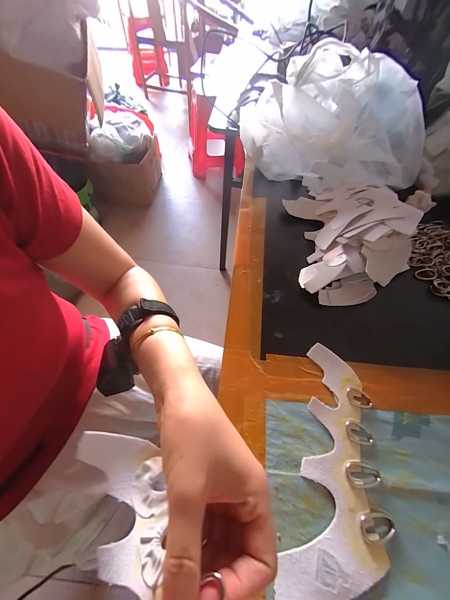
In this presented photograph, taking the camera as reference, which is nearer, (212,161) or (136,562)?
(136,562)

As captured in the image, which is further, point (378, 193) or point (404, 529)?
point (378, 193)

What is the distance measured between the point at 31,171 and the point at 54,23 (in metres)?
1.333

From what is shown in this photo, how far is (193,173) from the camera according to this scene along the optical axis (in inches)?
68.92

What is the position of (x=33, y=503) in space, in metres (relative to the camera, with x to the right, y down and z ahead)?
(-0.221, 0.235, 0.270)

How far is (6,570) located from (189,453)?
13.79 inches

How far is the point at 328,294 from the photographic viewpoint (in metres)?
0.320

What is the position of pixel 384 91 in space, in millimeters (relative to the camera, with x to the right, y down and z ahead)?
(268, -350, 392)

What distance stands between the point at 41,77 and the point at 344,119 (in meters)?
1.253

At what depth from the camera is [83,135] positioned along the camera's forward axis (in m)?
1.116

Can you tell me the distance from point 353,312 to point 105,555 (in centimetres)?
35.7

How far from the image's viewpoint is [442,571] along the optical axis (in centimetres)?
18.9

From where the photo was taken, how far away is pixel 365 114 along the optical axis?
41.6 cm

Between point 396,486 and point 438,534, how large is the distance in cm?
4.1

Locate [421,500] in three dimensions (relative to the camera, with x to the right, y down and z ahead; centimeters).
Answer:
(17.9, 18.2, 21.3)

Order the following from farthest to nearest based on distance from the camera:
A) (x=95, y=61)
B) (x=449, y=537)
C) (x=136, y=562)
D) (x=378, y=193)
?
(x=95, y=61), (x=378, y=193), (x=449, y=537), (x=136, y=562)

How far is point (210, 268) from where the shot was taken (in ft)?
4.181

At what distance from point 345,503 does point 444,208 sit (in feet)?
1.734

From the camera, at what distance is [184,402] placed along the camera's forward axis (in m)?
0.163

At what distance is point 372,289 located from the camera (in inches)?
12.60

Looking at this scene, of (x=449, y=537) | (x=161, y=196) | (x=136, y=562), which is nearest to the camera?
(x=136, y=562)

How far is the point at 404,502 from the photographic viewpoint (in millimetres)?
212

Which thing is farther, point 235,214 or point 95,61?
point 235,214
